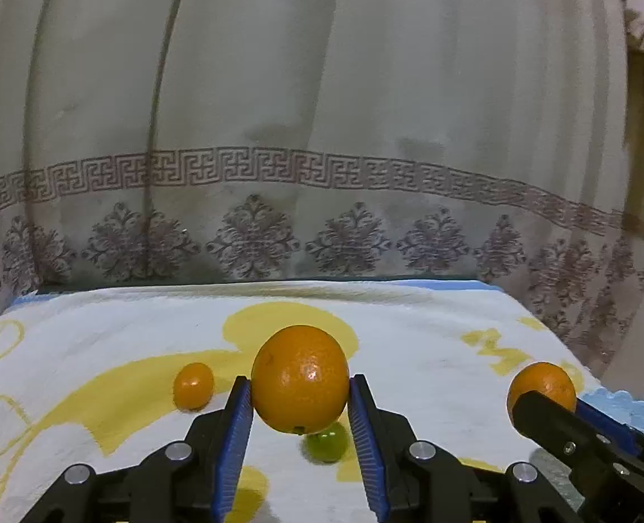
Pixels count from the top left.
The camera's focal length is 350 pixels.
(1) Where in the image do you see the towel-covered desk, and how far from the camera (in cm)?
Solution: <79, 354>, 29.2 cm
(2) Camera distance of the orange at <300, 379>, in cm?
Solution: Estimated at 10.5 cm.
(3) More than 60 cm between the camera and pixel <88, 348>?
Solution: Nope.
